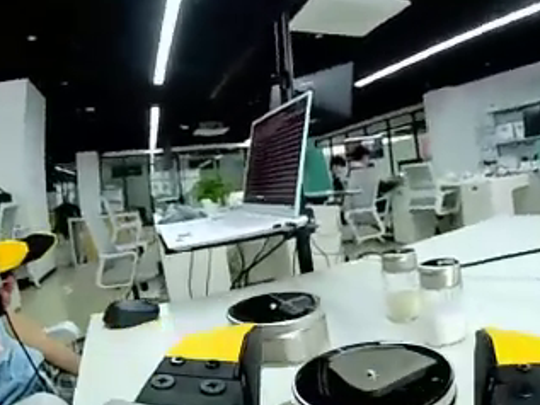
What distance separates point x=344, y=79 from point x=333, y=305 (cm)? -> 165cm
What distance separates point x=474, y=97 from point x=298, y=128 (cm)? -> 555cm
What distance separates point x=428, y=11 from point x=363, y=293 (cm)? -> 406cm
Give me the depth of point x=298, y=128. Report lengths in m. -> 0.69m
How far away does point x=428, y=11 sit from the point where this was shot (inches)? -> 135in
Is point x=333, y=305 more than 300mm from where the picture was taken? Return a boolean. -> true
